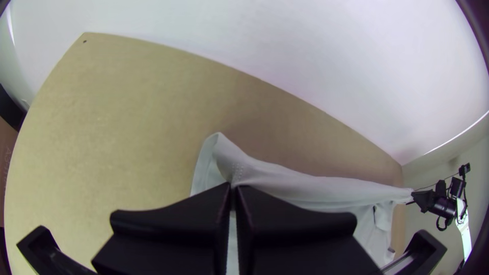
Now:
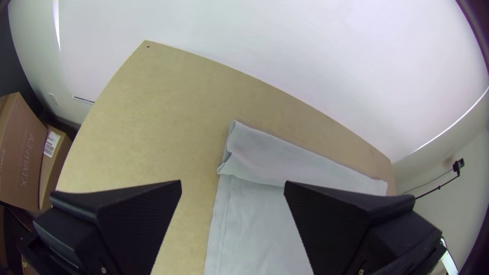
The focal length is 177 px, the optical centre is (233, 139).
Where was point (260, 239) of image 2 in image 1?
out of view
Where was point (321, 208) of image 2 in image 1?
on the gripper
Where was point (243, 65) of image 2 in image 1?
[224, 53]
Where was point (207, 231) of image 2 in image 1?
out of view
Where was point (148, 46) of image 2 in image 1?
[85, 40]
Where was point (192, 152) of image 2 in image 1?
hidden
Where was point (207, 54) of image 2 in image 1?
[167, 40]
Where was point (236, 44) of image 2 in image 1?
[210, 20]
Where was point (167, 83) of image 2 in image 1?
[95, 100]
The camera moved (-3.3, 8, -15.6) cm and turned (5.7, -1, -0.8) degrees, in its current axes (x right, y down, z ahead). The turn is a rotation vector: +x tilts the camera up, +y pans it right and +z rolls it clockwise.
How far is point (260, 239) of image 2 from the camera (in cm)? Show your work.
Same point in image 1: out of view, so can't triangulate
Estimated depth ~ 26.3 cm
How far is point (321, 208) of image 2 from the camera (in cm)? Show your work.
Same point in image 1: it moves with the camera, so can't triangulate
Estimated depth ~ 6.8 cm
